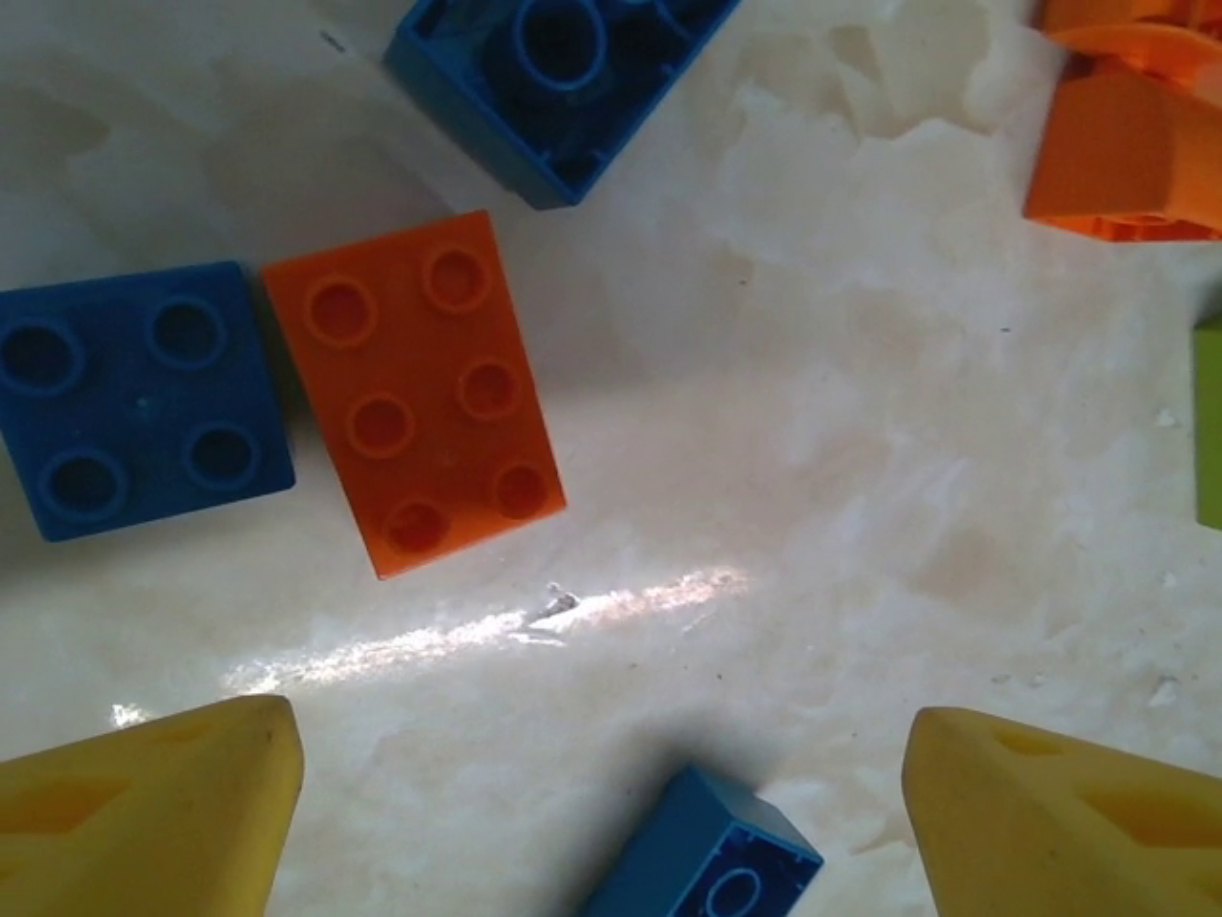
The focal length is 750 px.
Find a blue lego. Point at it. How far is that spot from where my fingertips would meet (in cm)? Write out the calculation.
Where the fingertips would meet: pixel (604, 739), depth ≈ 9.4 cm
Blue lego: pixel (138, 400), depth ≈ 9.4 cm
Ahead = object depth - fingertip depth = 9.4 - 9.4 = 0.0 cm
Right of the fingertips ≈ -5.9 cm
Down from the fingertips ≈ -4.2 cm
Straight-line distance = sqrt(ahead^2 + right^2 + down^2) = sqrt(0.0^2 + (-5.9)^2 + (-4.2)^2) = 7.2 cm
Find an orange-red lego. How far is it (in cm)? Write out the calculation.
Position in the image: (401, 325)
Edges: (374, 241), (458, 547)
Apparent size = sqrt((458 - 374)^2 + (547 - 241)^2) = 317 px
Real size ≈ 4.6 cm
Distance = focal length * real size / apparent size = 750 * 4.6 / 317 = 10.9 cm
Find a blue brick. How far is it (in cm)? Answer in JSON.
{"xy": [715, 851], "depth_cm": 14.9}
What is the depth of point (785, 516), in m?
0.164
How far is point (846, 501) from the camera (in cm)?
16.9
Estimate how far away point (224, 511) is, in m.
0.120
